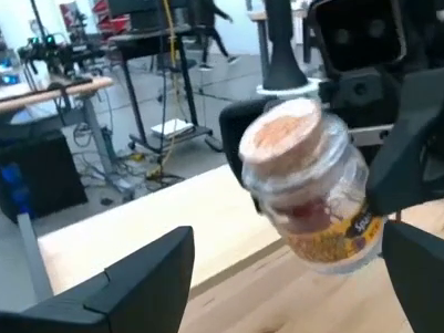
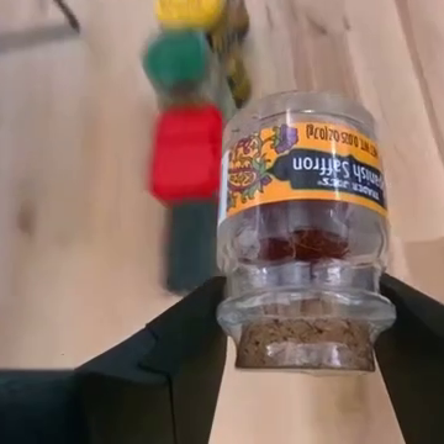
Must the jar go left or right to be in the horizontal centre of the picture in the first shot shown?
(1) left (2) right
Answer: 1
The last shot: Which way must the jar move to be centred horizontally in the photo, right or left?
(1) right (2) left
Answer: 2
